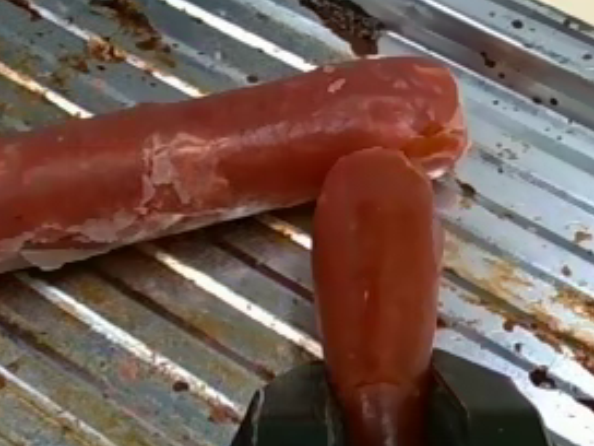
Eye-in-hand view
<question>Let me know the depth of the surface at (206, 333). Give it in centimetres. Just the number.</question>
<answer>11.1</answer>
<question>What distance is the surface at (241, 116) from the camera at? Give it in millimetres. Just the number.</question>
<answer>111</answer>
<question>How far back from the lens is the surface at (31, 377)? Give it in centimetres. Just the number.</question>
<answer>10.9</answer>
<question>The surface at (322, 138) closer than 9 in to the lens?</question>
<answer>yes</answer>
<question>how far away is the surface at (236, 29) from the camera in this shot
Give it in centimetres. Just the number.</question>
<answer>13.7</answer>
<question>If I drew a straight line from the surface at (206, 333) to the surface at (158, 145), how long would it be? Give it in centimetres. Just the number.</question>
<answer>2.4</answer>
